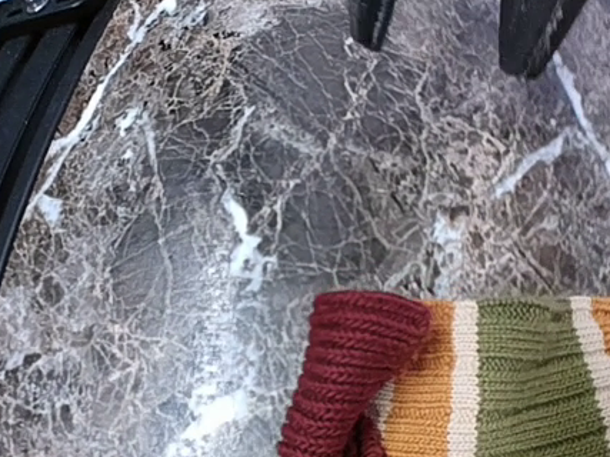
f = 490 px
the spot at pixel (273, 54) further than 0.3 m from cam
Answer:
no
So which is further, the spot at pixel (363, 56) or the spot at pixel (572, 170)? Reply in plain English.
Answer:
Between the spot at pixel (363, 56) and the spot at pixel (572, 170), the one lying at greater depth is the spot at pixel (363, 56).
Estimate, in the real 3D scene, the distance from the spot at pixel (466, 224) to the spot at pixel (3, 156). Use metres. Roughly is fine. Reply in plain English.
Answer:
As the crow flies, the spot at pixel (466, 224) to the spot at pixel (3, 156) is 0.17 m.
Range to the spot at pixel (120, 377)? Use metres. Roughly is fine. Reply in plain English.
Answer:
The spot at pixel (120, 377) sits 0.12 m from the camera.
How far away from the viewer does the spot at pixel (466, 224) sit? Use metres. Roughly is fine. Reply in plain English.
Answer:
The range from the camera to the spot at pixel (466, 224) is 0.13 m.
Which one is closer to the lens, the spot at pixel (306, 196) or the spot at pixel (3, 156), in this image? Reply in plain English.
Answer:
Between the spot at pixel (306, 196) and the spot at pixel (3, 156), the lens is nearest to the spot at pixel (306, 196).
